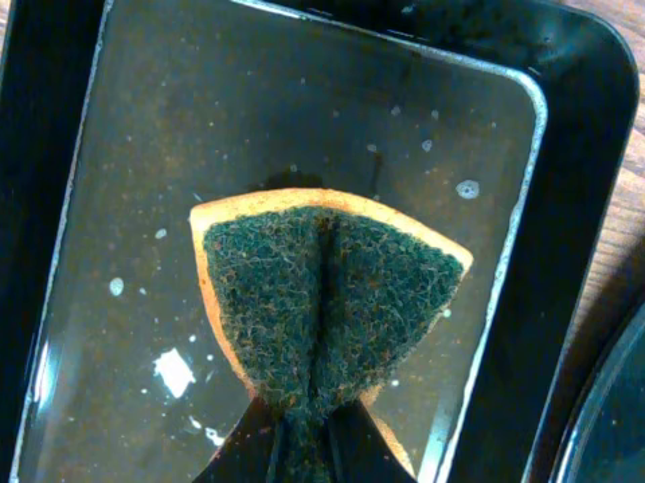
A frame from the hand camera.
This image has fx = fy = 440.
Question: What's the depth to point column 148, row 262 (meters)?
Answer: 0.165

Question: the depth at point column 211, row 403 (meters)?
Answer: 0.173

Question: camera to point column 586, row 38 distance pls
Use meters.
Answer: 0.140

Question: Give the depth of point column 614, row 173 relative to the camera. Use meters.
Answer: 0.138

